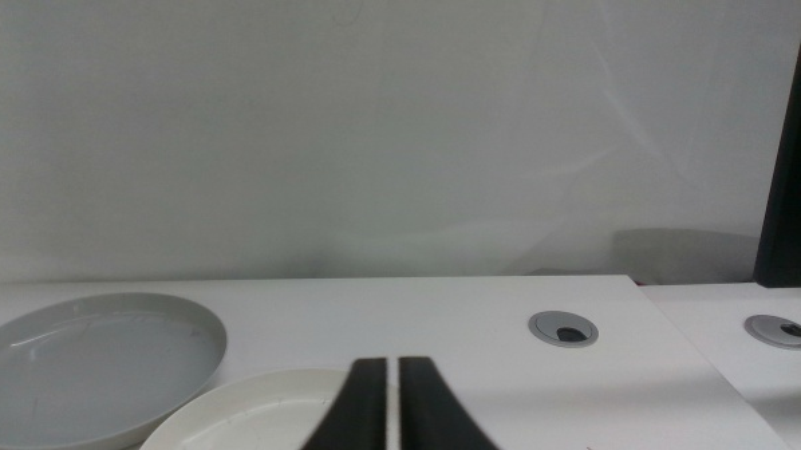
Operator: fingertips to the cream white bowl @ (245,429), full move in tool frame pls
Reply in plain English.
Robot: 8.6 centimetres to the left, 17.3 centimetres down and 22.2 centimetres forward in the gripper frame.
Operator: Would a 50 centimetres advance of the TCP along its approach vector fall short of the grey-blue bowl @ (78,368)? Yes or no?
Robot: No
Operator: Quick one: lateral offset from the jaws to the grey-blue bowl @ (78,368)? Reply in plain English.
Robot: Looks like 22.1 centimetres to the left.
